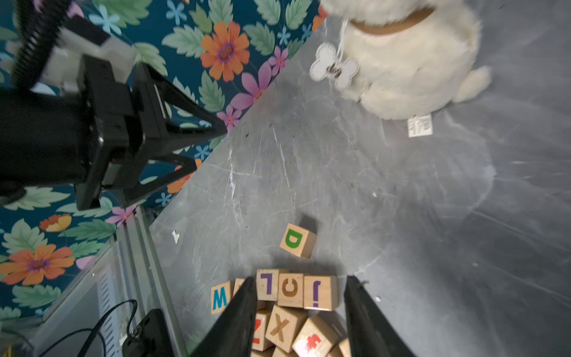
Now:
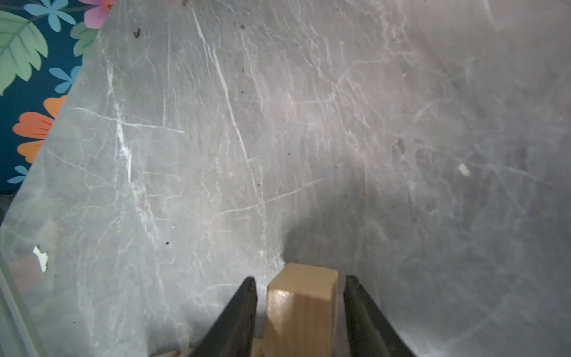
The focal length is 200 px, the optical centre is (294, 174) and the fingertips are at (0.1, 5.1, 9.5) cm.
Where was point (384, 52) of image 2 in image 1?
[348, 150]
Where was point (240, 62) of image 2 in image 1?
[291, 150]
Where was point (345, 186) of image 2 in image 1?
[329, 201]
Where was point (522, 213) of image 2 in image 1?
[394, 211]
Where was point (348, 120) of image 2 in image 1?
[333, 175]
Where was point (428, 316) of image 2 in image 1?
[359, 254]
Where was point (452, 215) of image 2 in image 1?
[370, 212]
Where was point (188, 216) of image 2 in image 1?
[259, 214]
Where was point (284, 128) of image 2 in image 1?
[306, 177]
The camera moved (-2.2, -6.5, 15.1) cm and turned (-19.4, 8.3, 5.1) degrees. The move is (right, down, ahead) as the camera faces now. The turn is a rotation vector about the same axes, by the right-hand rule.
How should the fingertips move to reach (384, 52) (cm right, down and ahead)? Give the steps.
Match in image 1: (348, 150)
Lens distortion: small
With the camera's turn undone = (348, 150) rotated by (19.4, -8.3, -5.1) degrees = (316, 73)
Shift in x = 316 - 384 = -68 px
Pixels from centre = 316 - 294 = 22 px
Depth = (focal length · move right - pixels from centre · move ahead) / shift = (200 · (-2.2) - 22 · 15.1) / (-68) = (-440 - 332.2) / (-68) = -772.2 / (-68) = 11.4 cm
Right of the camera ≈ 5.1 cm
Down from the camera ≈ -6.5 cm
From the fingertips = (right, down, depth) - fingertips = (5.1, -6.5, 11.4) - (0.1, 5.1, 9.5) = (5.0, -11.6, 1.9) cm
Would the fingertips close on that exact spot? no
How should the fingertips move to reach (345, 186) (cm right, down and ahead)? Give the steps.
Match in image 1: (329, 201)
Lens distortion: small
With the camera's turn undone = (329, 201) rotated by (19.4, -8.3, -5.1) degrees = (299, 131)
Shift in y = 131 - 186 = -55 px
Pixels from centre = 131 - 174 = -43 px
Depth = (focal length · move down - pixels from centre · move ahead) / shift = (200 · (-6.5) - (-43) · 15.1) / (-55) = (-1300 - (-649.3)) / (-55) = -650.7 / (-55) = 11.8 cm
Right of the camera = (x - centre x) · depth / focal length = (345 - 294) · 11.8 / 200 = 3.0 cm
Down from the camera = (y - centre y) · depth / focal length = (186 - 174) · 11.8 / 200 = 0.7 cm
From the fingertips = (right, down, depth) - fingertips = (3.0, 0.7, 11.8) - (0.1, 5.1, 9.5) = (2.9, -4.4, 2.3) cm
Would the fingertips close on that exact spot? no
